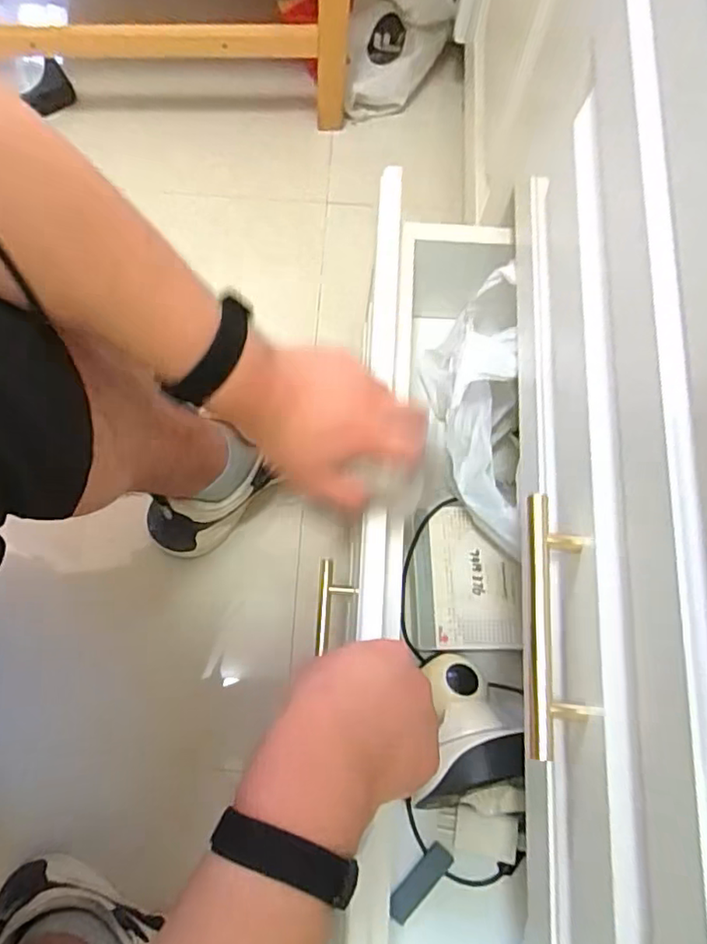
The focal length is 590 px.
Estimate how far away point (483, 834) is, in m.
0.530
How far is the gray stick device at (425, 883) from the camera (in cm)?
53.8
